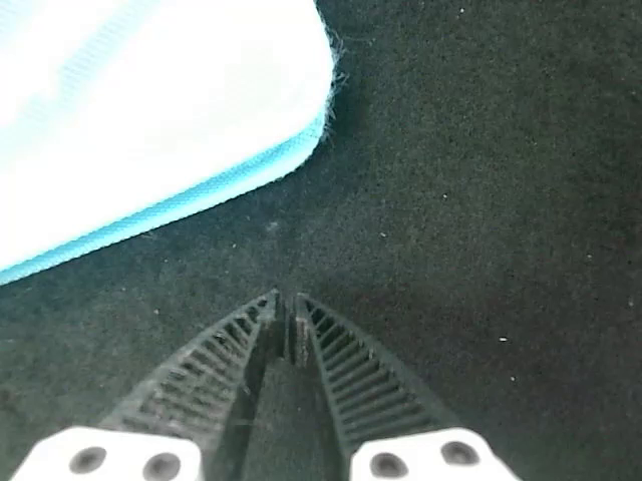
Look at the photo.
please estimate depth for point (626, 423)

That's 15.3 cm.

What distance is point (245, 259) from the camera at?

Point (245, 259) sits about 16.9 cm away.

How far into the scene is point (468, 395), counting from the camera?

15.8 cm or so.

If I'm looking through this camera, how far away is point (319, 234)?

16.6 cm, roughly.

Give the depth of point (263, 288) relative to the camera.

Roughly 16.8 cm from the viewpoint.

What's the camera depth reading for point (452, 101)?

16.3 cm.

Compute the depth of point (569, 362) in camera coordinates.

Point (569, 362) sits about 15.6 cm away.

